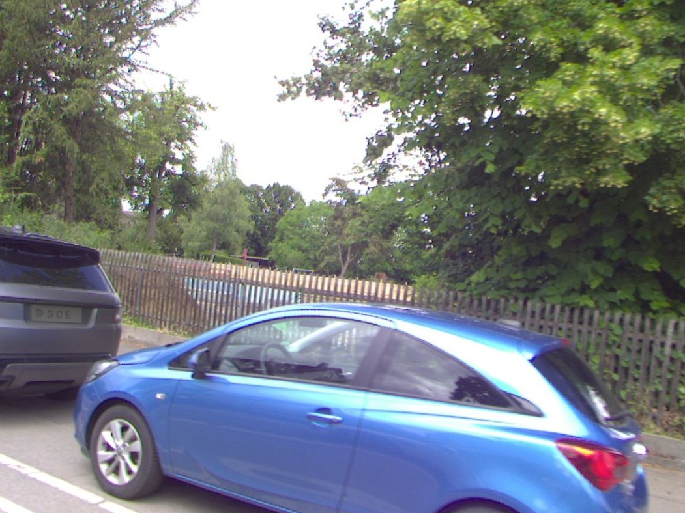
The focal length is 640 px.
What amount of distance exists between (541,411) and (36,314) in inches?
175

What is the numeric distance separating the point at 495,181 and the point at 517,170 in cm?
26

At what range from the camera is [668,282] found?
7720 millimetres

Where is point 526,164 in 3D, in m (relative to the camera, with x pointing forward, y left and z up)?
(7.14, -2.03, 0.97)

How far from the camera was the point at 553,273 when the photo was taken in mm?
7624

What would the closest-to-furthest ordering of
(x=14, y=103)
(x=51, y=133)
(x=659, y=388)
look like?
1. (x=659, y=388)
2. (x=51, y=133)
3. (x=14, y=103)

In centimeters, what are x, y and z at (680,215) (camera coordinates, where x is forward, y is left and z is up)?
(620, -324, 37)

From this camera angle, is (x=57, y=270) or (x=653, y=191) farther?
(x=57, y=270)

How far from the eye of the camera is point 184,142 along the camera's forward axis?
57.8 m

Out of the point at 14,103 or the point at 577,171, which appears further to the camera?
the point at 14,103

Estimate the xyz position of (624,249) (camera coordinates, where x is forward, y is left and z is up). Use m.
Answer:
(7.35, -3.20, 0.07)

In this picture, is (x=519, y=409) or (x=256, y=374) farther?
(x=256, y=374)

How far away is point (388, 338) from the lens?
358 centimetres

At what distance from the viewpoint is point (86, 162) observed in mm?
20074

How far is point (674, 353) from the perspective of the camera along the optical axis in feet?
21.7

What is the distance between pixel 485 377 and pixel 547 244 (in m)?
4.87

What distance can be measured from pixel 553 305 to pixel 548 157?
1967 mm

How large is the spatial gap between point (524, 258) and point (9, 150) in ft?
62.6

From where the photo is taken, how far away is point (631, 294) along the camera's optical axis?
7.11 meters

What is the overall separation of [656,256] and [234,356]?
17.0 ft

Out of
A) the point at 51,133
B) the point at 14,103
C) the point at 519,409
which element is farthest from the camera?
the point at 14,103

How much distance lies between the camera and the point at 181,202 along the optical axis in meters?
60.1

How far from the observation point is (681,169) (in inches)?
238
